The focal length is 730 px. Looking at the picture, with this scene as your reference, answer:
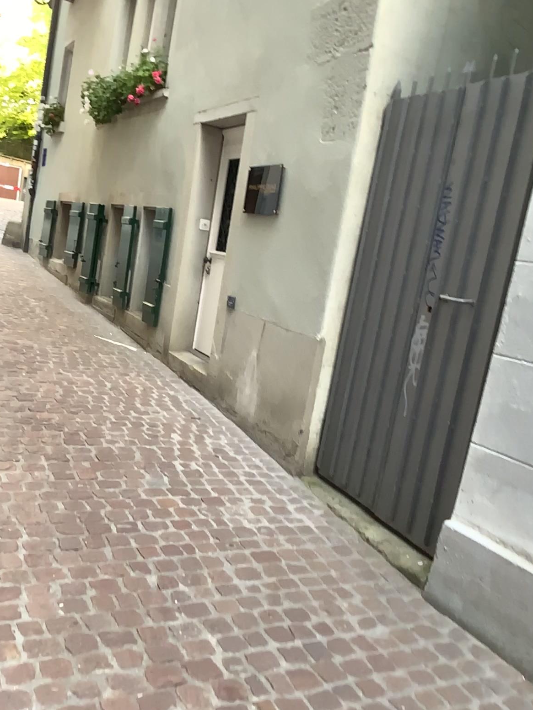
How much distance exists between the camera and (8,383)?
15.1ft

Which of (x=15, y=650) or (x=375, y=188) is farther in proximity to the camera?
(x=375, y=188)

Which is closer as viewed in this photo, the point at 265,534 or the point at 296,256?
the point at 265,534

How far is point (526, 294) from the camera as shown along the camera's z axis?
260 centimetres

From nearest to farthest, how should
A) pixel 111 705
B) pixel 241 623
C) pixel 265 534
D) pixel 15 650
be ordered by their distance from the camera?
pixel 111 705
pixel 15 650
pixel 241 623
pixel 265 534

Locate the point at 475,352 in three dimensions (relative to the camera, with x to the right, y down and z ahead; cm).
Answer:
(85, -1, 296)

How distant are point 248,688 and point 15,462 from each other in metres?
1.79

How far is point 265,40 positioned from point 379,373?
260 cm

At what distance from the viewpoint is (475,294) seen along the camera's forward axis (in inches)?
118

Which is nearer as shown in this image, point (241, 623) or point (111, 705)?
point (111, 705)

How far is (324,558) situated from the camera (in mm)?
3043

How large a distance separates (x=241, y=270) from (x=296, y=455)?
4.87 ft

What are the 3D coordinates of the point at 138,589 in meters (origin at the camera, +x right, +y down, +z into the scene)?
(-0.44, 0.82, 2.56)

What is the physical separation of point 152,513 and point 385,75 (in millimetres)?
2455

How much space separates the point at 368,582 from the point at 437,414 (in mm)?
758

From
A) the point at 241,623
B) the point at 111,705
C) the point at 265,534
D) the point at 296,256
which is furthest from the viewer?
the point at 296,256

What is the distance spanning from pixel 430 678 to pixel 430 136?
2.32 m

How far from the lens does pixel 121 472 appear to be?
140 inches

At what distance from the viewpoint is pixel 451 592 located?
2740mm

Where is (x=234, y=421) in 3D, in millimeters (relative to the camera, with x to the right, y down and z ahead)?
(-207, 435, 4782)

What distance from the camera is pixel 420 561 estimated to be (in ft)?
10.1

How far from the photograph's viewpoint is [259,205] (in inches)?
181

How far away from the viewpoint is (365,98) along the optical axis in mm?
3684
